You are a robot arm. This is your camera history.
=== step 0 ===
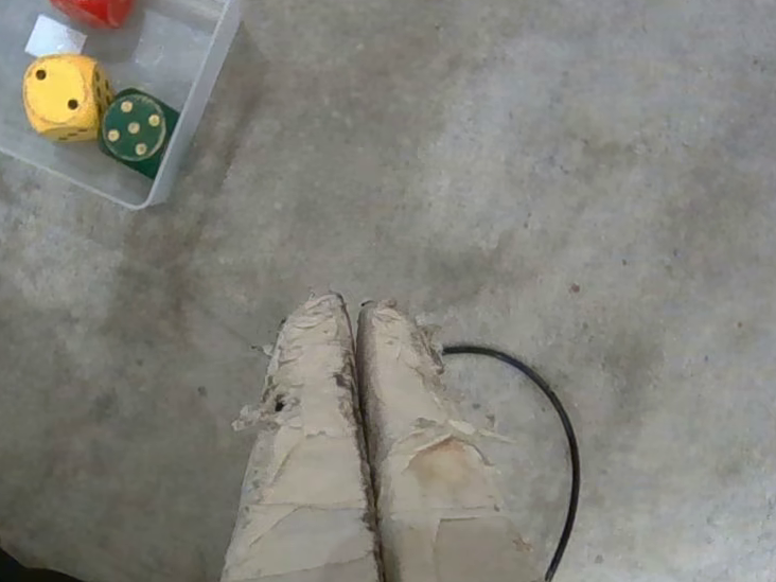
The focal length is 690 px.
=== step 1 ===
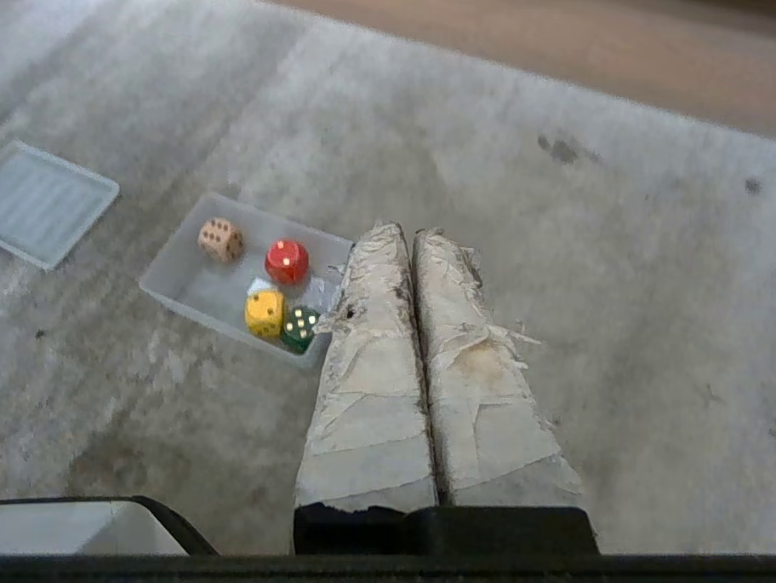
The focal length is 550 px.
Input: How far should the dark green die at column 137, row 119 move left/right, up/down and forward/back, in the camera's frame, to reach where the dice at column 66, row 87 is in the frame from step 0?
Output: 5.0 cm to the left; 2.3 cm up; 0.0 cm forward
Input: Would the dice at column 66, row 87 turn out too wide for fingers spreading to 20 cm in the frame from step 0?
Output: No
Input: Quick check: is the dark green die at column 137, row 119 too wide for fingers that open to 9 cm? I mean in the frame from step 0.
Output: No
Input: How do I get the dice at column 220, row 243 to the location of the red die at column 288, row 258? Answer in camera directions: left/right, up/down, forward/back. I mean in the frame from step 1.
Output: 10.4 cm to the right; 2.2 cm down; 2.8 cm back
